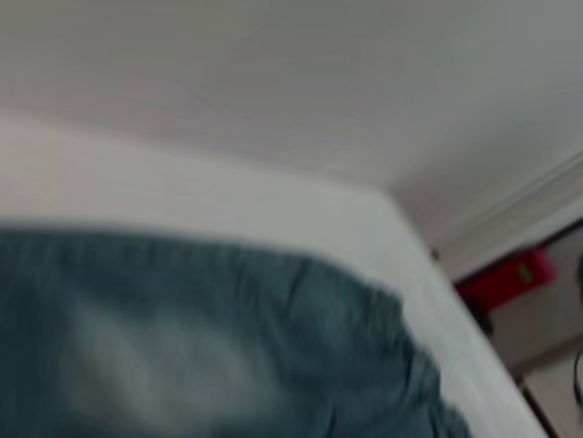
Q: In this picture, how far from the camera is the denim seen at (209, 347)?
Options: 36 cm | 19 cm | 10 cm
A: 36 cm
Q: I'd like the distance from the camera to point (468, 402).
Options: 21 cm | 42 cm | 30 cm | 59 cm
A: 59 cm
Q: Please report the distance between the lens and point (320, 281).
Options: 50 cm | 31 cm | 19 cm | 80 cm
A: 50 cm
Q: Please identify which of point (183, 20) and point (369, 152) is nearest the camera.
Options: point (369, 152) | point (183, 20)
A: point (183, 20)
